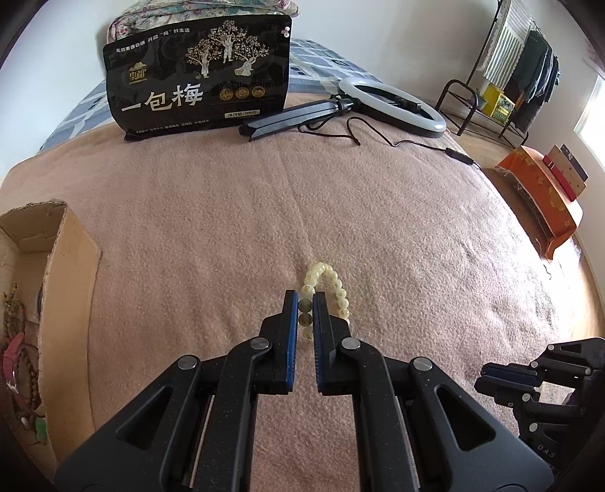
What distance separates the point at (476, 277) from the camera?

20.2 cm

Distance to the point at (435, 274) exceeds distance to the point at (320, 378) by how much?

12.9 cm

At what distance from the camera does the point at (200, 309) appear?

14.7 cm

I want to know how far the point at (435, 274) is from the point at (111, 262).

29.4 cm

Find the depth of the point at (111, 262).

14.8 cm

